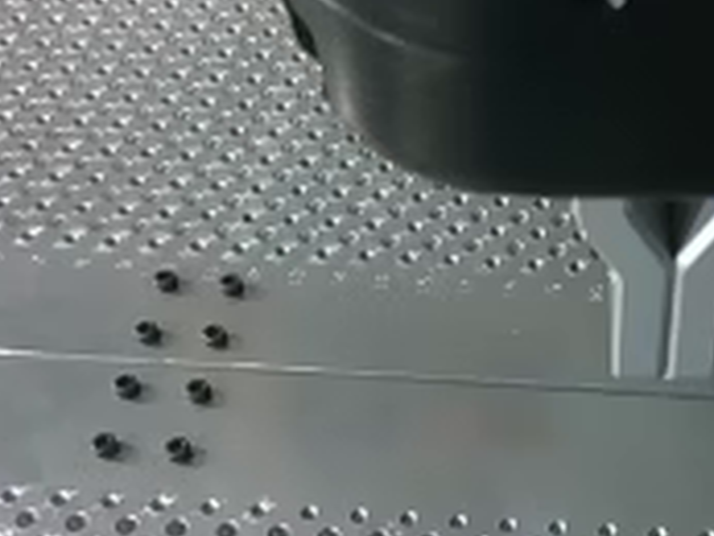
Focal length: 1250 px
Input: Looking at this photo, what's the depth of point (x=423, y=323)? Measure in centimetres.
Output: 56.6
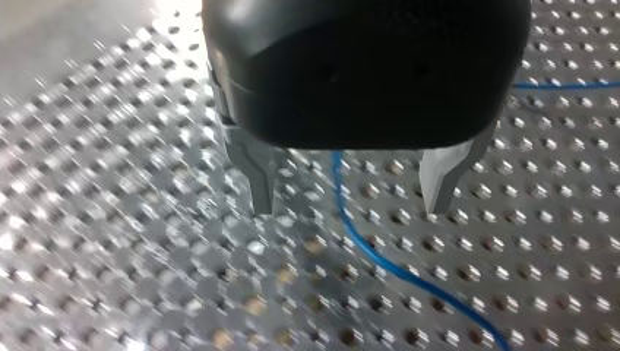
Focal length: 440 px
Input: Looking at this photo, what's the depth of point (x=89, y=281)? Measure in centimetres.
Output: 20.9
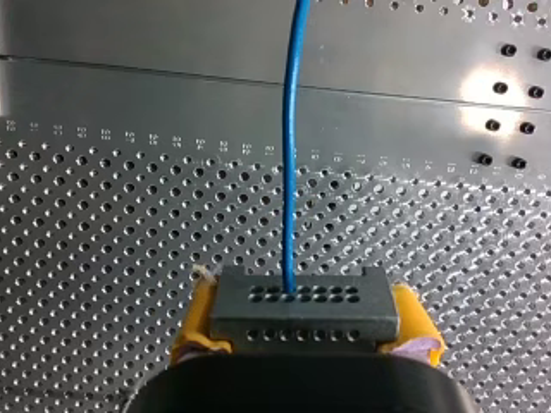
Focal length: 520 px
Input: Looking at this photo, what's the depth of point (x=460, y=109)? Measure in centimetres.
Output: 43.4
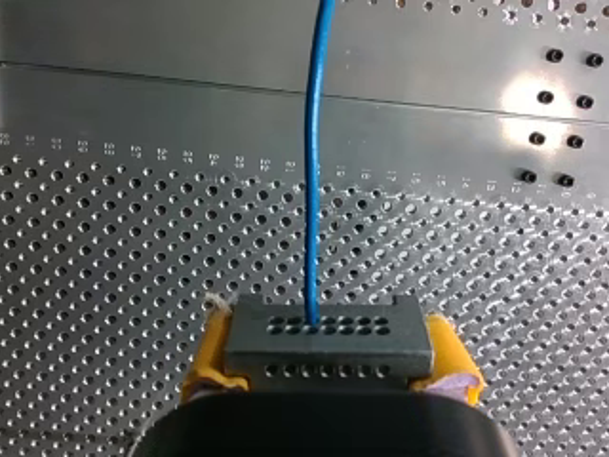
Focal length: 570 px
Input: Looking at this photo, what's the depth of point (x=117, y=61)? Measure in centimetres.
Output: 43.1
